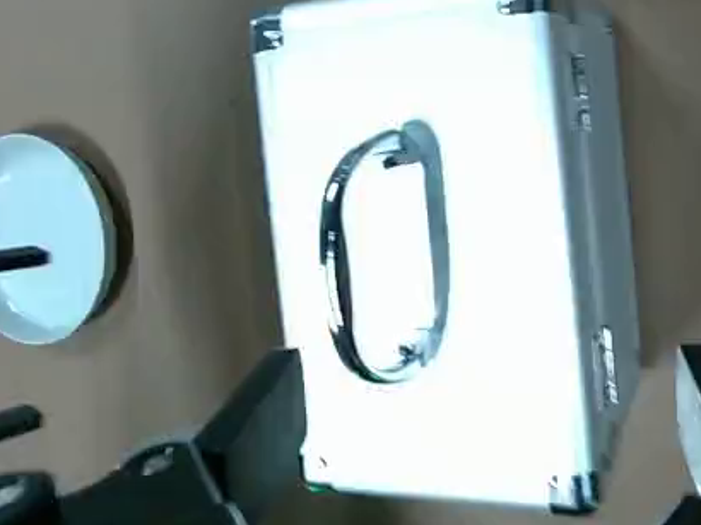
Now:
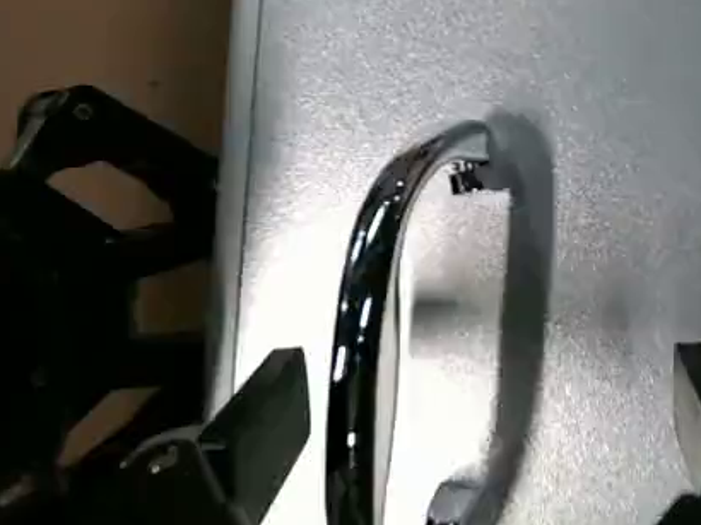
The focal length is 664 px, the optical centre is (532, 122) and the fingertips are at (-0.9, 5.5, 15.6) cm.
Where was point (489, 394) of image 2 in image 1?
[427, 275]
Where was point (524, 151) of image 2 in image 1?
[424, 140]
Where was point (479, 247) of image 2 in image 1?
[408, 196]
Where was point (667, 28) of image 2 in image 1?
[491, 58]
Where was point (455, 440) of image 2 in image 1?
[412, 304]
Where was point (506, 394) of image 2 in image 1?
[437, 275]
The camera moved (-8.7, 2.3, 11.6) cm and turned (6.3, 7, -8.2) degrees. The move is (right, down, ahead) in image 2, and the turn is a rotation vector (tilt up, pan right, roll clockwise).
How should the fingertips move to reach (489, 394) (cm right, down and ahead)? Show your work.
Match in image 1: (427, 275)
Lens distortion: small
With the camera's turn undone = (427, 275) rotated by (-6.3, -7, 8.2) degrees = (309, 336)
Shift in x = 309 - 489 = -180 px
Pixels from centre = 309 - 532 = -223 px
Depth = (focal length * move right - pixels from centre * move ahead) / shift = (664 * (-8.7) - (-223) * 11.6) / (-180) = (-5776.8 - (-2586.8)) / (-180) = -3190 / (-180) = 17.7 cm
Right of the camera = (x - centre x) * depth / focal length = (489 - 532) * 17.7 / 664 = -1.1 cm
Down from the camera = (y - centre y) * depth / focal length = (394 - 122) * 17.7 / 664 = 7.3 cm
From the fingertips = (right, down, depth) - fingertips = (-1.1, 7.3, 17.7) - (-0.9, 5.5, 15.6) = (-0.2, 1.8, 2.1) cm
Between the fingers? no
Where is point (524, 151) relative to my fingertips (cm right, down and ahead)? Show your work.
Match in image 1: (424, 140)
Lens distortion: small
With the camera's turn undone = (424, 140) rotated by (-6.3, -7, 8.2) degrees = (331, 193)
Shift in x = 331 - 524 = -193 px
Pixels from centre = 331 - 532 = -201 px
Depth = (focal length * move right - pixels from centre * move ahead) / shift = (664 * (-8.7) - (-201) * 11.6) / (-193) = (-5776.8 - (-2331.6)) / (-193) = -3445.2 / (-193) = 17.9 cm
Right of the camera = (x - centre x) * depth / focal length = (524 - 532) * 17.9 / 664 = -0.2 cm
Down from the camera = (y - centre y) * depth / focal length = (151 - 122) * 17.9 / 664 = 0.8 cm
From the fingertips = (right, down, depth) - fingertips = (-0.2, 0.8, 17.9) - (-0.9, 5.5, 15.6) = (0.7, -4.7, 2.3) cm
Between the fingers? no
